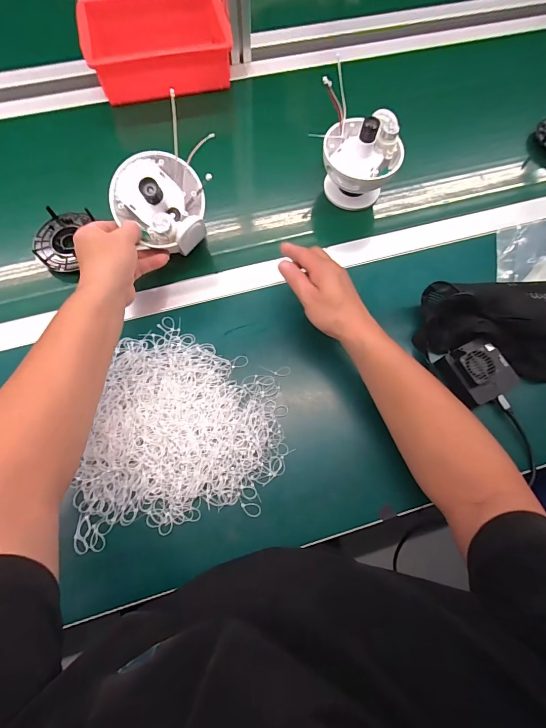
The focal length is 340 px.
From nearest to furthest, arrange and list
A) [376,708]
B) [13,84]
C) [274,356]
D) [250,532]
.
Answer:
[376,708] → [250,532] → [274,356] → [13,84]

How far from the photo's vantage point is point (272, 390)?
1.486ft

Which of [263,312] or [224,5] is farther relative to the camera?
[224,5]

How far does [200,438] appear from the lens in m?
0.410

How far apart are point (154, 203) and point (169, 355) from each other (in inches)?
7.43

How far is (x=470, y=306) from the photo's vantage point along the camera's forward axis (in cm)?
43.3

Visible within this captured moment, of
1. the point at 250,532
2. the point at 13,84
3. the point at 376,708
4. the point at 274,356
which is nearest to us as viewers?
the point at 376,708

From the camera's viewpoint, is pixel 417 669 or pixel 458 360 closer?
pixel 417 669

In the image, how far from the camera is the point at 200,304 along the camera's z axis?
20.20 inches

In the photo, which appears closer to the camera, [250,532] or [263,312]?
[250,532]

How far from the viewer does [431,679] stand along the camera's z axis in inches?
7.64

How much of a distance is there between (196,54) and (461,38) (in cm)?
51.9

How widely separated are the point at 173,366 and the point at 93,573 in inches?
9.93

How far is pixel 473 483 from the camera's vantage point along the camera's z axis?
328 millimetres

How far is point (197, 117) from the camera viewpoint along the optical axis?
70.2 centimetres

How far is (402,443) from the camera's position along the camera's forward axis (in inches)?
15.20

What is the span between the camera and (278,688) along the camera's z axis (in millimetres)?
201

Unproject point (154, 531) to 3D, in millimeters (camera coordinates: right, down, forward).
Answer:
(-139, 197, 397)

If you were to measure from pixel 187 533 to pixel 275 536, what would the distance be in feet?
0.340

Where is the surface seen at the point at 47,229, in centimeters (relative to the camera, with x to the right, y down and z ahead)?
(-33.5, -20.0, 50.4)

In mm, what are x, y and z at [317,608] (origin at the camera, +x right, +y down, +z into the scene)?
(35, 193, 267)

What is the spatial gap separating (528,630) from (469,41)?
93.8 centimetres

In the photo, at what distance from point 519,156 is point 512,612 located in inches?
27.98
